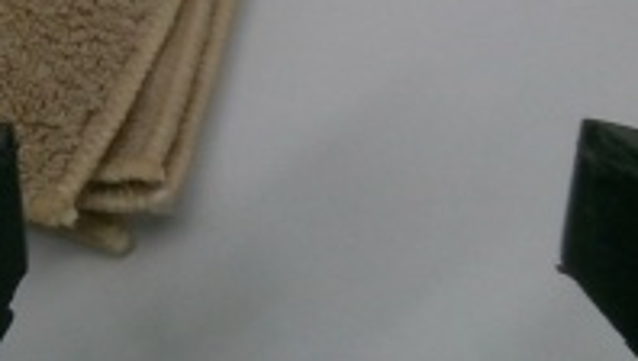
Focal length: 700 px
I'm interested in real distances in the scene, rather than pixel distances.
Tell me how far it is between the spot at pixel (223,265) and the spot at pixel (75,27). A rough figure will do.
Answer: About 66 millimeters.
Length of the straight line joining the spot at pixel (410,265) and the spot at pixel (491,127)? A rough figure will do.
Answer: Estimated: 43 millimeters.
Compare the depth of the spot at pixel (59,294) and the spot at pixel (491,127); which is closer to the camera?
Answer: I'd say the spot at pixel (59,294).
